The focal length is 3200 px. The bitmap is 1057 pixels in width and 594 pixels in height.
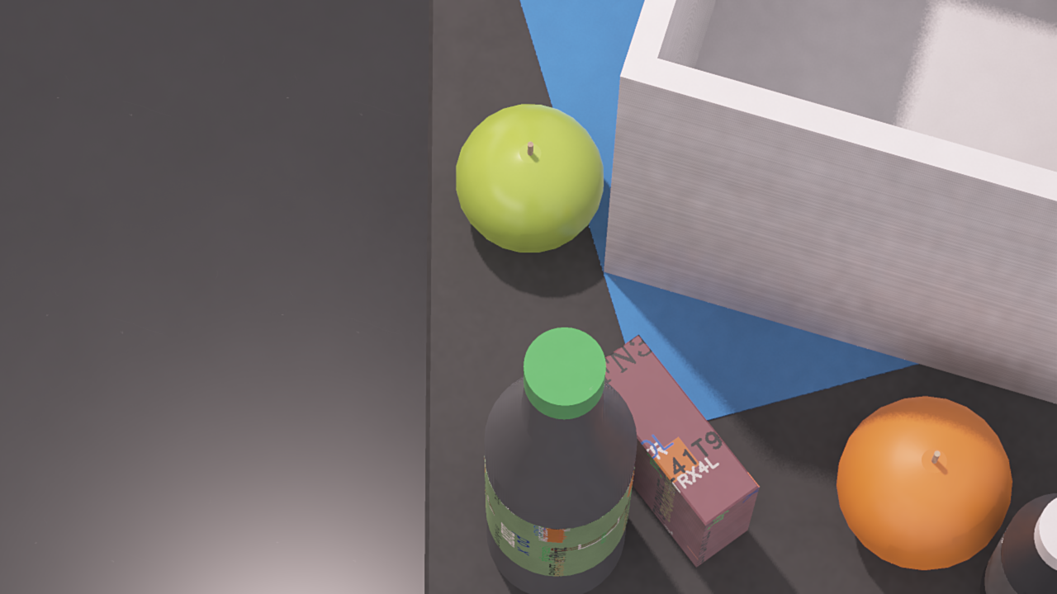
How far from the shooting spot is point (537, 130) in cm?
138.2

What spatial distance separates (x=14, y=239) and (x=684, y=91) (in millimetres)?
1127

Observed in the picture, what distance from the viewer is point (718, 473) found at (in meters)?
1.321

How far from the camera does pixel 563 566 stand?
1322mm

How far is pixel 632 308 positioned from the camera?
141.7 centimetres

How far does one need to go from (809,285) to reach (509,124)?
0.484 feet

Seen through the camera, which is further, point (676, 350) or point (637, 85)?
point (676, 350)

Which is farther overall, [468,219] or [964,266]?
[468,219]

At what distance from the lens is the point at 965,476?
1.325 metres

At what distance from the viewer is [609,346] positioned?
1413 mm

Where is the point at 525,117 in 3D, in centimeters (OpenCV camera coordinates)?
(-0.1, -7.8, 138.7)

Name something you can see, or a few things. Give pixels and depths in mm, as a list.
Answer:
- bottle (559, 469): 1222 mm

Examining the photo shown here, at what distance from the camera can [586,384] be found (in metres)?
1.164

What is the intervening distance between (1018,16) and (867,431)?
0.234 metres

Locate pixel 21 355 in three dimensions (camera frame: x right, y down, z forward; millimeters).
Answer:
(-353, 41, 2230)

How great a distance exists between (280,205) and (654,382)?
967 mm

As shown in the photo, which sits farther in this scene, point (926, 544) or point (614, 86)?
point (614, 86)

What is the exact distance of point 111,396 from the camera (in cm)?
222.0
